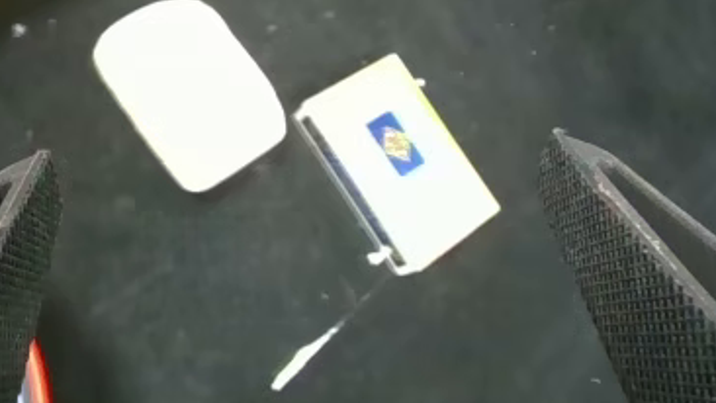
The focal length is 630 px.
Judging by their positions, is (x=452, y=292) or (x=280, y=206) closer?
(x=280, y=206)

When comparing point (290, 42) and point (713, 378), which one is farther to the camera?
point (290, 42)

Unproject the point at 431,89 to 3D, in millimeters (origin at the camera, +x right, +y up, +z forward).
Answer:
(38, 62, 357)

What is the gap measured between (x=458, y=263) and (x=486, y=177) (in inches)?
2.09

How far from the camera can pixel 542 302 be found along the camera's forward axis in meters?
0.351

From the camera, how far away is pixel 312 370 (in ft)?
0.923

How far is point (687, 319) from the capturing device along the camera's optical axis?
0.085 metres

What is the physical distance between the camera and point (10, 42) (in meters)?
0.259

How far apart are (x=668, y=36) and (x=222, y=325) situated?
364 millimetres

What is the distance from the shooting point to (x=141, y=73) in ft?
0.871

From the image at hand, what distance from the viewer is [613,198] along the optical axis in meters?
0.101

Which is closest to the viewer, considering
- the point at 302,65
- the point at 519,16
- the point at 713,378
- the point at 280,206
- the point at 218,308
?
the point at 713,378

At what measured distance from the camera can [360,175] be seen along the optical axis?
30.1cm

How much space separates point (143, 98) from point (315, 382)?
0.479 ft

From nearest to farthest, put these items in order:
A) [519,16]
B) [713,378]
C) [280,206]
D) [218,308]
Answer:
1. [713,378]
2. [218,308]
3. [280,206]
4. [519,16]

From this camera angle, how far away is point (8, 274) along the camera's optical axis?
8.7 cm

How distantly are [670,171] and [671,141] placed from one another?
0.070 feet

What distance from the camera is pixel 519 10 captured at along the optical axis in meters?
0.405

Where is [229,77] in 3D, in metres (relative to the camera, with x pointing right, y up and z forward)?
(-0.060, 0.058, 0.286)

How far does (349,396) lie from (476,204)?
11.3 centimetres

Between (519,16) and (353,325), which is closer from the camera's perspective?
(353,325)

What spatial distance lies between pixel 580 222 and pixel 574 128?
306 mm

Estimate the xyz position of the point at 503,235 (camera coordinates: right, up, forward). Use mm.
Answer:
(74, -18, 352)
